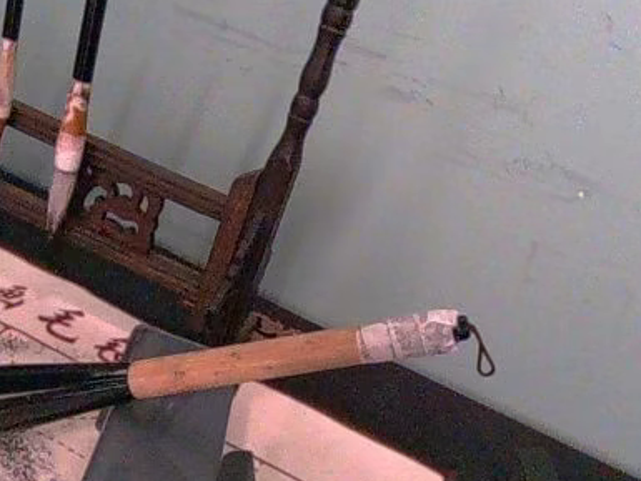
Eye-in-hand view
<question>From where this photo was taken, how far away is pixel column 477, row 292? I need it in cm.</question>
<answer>That's 41.9 cm.</answer>
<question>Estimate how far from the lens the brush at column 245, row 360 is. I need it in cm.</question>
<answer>The camera is 22.0 cm from the brush at column 245, row 360.</answer>
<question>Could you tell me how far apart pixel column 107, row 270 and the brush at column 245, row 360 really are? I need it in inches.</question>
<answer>About 9.1 in apart.</answer>
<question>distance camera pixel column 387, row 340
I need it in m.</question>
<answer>It's 0.211 m away.</answer>
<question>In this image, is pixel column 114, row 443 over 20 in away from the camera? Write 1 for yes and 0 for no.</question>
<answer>0</answer>
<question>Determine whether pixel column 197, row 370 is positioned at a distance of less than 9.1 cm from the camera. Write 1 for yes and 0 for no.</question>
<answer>0</answer>
